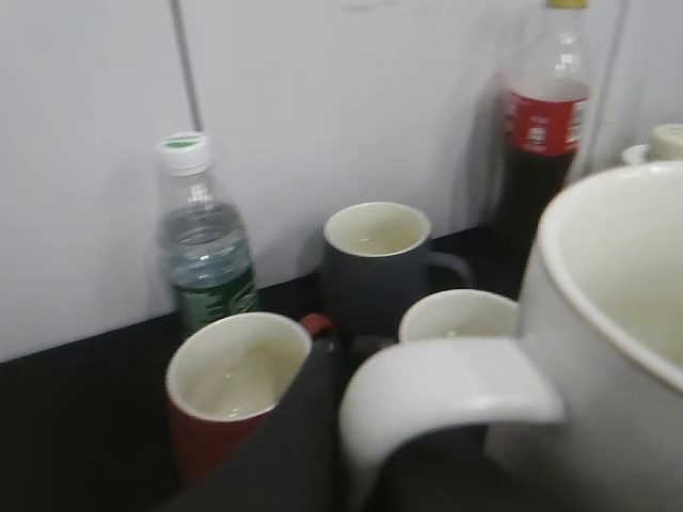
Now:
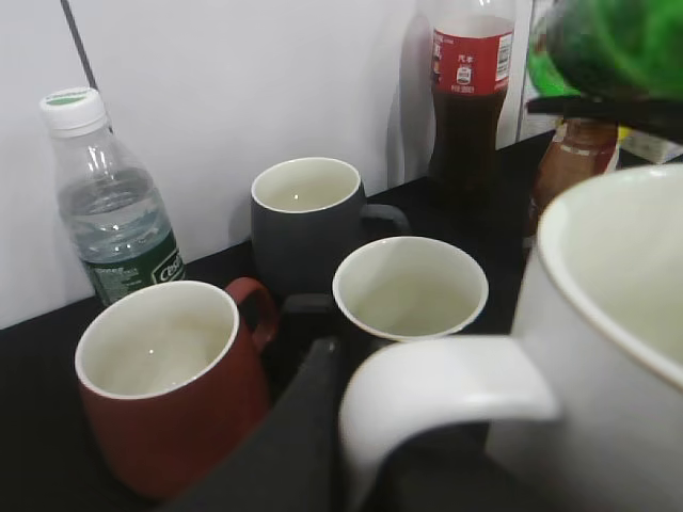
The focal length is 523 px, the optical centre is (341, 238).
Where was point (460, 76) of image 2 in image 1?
[532, 135]
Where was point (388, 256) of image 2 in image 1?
[450, 309]
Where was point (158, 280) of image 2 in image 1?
[237, 306]
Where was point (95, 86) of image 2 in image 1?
[201, 129]
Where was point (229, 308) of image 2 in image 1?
[302, 343]
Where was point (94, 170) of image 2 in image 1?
[193, 205]
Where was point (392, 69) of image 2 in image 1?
[465, 123]
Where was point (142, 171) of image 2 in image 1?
[233, 206]
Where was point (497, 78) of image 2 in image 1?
[568, 140]
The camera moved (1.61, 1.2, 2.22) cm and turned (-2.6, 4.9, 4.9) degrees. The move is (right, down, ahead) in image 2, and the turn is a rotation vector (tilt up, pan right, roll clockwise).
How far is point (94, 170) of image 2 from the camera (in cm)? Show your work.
Match in image 1: (193, 205)
Lens distortion: small
With the camera's turn undone = (193, 205) rotated by (2.6, -4.9, -4.9) degrees = (139, 195)
Disparity in x = 139 - 94 = 45 px
Pixels from centre = 139 - 341 = -202 px
Depth = (focal length * move right - pixels from centre * move ahead) / disparity = (523 * 1.61 - (-202) * 2.22) / 45 = (842.03 - (-448.44)) / 45 = 1290.47 / 45 = 28.7 cm
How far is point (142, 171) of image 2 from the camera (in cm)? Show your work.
Match in image 1: (233, 206)
Lens distortion: small
With the camera's turn undone = (233, 206) rotated by (2.6, -4.9, -4.9) degrees = (182, 193)
Disparity in x = 182 - 142 = 40 px
Pixels from centre = 182 - 341 = -159 px
Depth = (focal length * move right - pixels from centre * move ahead) / disparity = (523 * 1.61 - (-159) * 2.22) / 40 = (842.03 - (-352.98)) / 40 = 1195.01 / 40 = 29.9 cm
